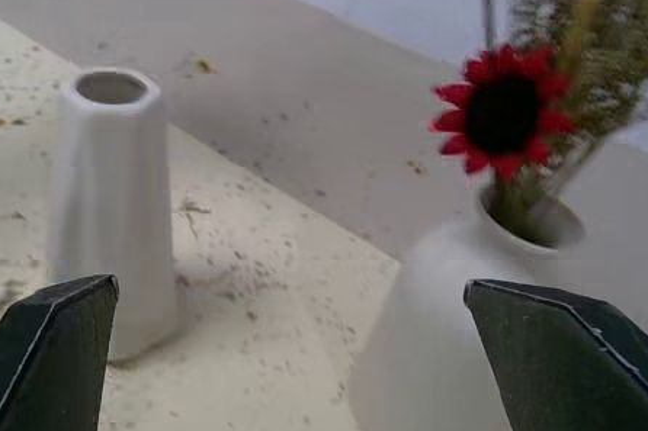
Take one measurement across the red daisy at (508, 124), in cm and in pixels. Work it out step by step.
Physical span ≈ 3.9 cm
Endpoints: (478, 60), (527, 162)
Span in pixels = sqrt((527 - 478)^2 + (162 - 60)^2) = 113 px
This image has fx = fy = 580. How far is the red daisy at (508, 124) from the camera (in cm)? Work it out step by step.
Depth = focal length * physical span / span in pixels = 580 * 3.9 / 113 = 20.0 cm
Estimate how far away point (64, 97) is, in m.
0.23
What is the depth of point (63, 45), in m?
0.58
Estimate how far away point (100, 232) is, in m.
0.25
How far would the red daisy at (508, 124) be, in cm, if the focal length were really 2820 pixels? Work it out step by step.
Depth = focal length * physical span / span in pixels = 2820 * 3.9 / 113 = 97.3 cm
